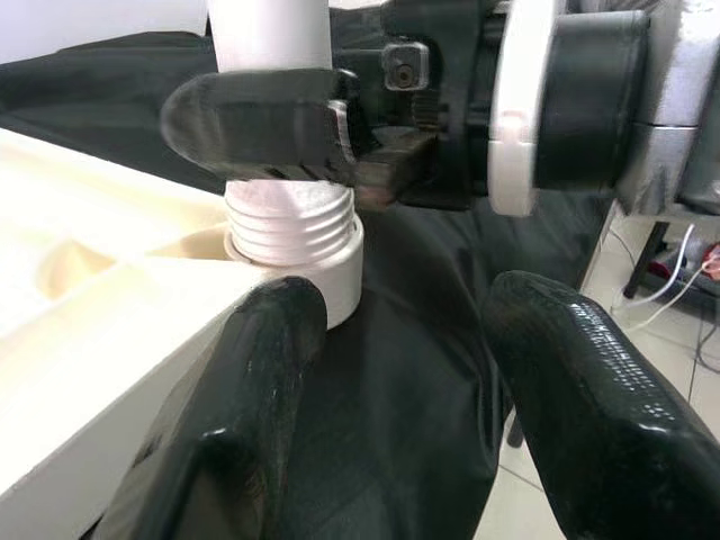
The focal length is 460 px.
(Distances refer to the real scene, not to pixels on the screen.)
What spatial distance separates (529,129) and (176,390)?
0.09m

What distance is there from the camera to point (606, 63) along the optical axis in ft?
0.33

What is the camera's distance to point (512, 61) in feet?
0.35

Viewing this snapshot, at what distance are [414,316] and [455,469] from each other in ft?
0.21

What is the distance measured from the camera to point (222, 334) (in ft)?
0.24

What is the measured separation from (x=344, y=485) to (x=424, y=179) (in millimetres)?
91

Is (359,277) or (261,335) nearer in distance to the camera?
(261,335)

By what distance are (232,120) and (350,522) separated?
11.1 centimetres

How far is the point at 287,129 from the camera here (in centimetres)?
10.6

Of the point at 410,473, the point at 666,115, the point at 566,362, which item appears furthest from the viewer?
the point at 410,473

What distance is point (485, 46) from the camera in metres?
0.11

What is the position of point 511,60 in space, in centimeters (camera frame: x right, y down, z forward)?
(3.4, -4.8, 10.6)

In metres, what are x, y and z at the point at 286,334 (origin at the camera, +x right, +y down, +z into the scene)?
(-0.013, 0.011, 0.074)

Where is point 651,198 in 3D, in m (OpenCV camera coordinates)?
(0.064, -0.015, 0.103)

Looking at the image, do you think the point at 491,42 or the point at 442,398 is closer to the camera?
the point at 491,42

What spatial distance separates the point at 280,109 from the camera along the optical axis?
103mm

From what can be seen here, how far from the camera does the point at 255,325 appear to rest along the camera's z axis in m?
0.07

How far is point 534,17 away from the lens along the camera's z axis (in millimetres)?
106

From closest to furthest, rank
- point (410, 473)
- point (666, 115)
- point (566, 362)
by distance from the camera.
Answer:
point (566, 362) → point (666, 115) → point (410, 473)

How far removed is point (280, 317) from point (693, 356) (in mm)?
1112

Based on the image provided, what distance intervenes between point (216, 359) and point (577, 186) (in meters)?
0.10

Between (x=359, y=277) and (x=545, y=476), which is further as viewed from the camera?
(x=359, y=277)

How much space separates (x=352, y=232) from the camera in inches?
6.82
